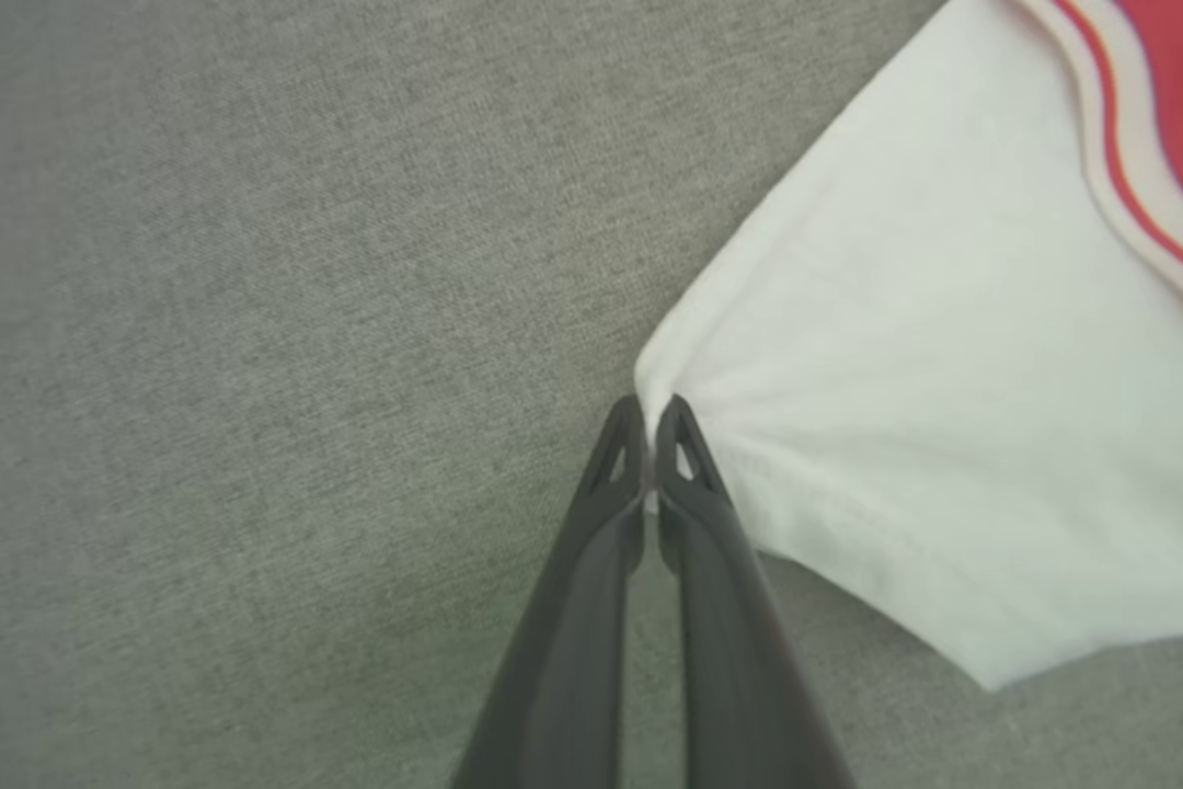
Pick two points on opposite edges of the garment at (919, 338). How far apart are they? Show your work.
Real size ≈ 12.2 cm
Edges: (811, 148), (1096, 649)
Apparent size = sqrt((1096 - 811)^2 + (649 - 148)^2) = 576 px
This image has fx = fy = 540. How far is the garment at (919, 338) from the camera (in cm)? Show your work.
Depth = focal length * real size / apparent size = 540 * 12.2 / 576 = 11.4 cm
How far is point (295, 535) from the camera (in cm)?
11.1
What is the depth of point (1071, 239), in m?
0.111
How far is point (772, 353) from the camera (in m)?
0.108
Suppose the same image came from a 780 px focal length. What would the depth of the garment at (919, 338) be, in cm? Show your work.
Depth = focal length * real size / apparent size = 780 * 12.2 / 576 = 16.5 cm
